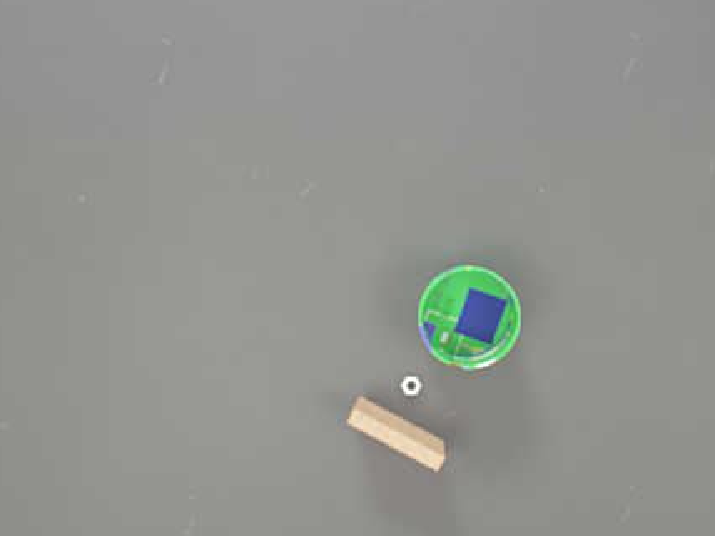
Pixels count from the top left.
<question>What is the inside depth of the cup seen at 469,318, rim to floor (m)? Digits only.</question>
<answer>0.04</answer>
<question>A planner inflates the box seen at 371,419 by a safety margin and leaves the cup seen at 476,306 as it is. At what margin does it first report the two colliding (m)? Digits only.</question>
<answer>0.05</answer>
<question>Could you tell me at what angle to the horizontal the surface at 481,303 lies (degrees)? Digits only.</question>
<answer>0</answer>
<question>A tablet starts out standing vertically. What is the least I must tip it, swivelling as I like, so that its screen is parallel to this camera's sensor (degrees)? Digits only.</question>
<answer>85</answer>
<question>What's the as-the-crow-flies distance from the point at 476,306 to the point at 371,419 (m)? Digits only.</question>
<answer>0.09</answer>
